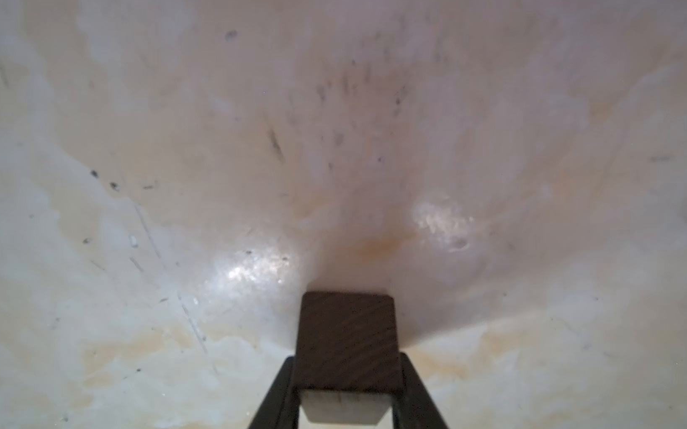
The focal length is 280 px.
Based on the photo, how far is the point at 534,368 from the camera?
0.350 ft

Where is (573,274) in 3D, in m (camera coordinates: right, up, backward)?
(0.072, -0.018, -0.089)

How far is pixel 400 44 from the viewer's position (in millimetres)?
64

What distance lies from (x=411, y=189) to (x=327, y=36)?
0.135ft

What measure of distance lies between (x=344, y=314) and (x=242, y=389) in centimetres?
6.2

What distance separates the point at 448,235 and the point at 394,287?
0.076 ft

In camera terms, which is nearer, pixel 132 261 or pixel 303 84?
pixel 303 84

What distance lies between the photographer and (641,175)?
7.6 centimetres

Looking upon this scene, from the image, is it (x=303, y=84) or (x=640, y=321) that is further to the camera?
(x=640, y=321)

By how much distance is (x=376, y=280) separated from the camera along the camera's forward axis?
9.1cm

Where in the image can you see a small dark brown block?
(347, 338)

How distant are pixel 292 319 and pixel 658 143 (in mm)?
113

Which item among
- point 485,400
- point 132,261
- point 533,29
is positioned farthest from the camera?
point 485,400

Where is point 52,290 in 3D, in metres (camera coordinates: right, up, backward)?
(-0.099, -0.024, -0.095)

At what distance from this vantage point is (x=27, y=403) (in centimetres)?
12.1

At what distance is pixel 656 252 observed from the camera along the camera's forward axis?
0.279 feet

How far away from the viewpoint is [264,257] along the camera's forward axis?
0.088 meters

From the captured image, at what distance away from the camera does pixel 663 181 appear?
7.6cm
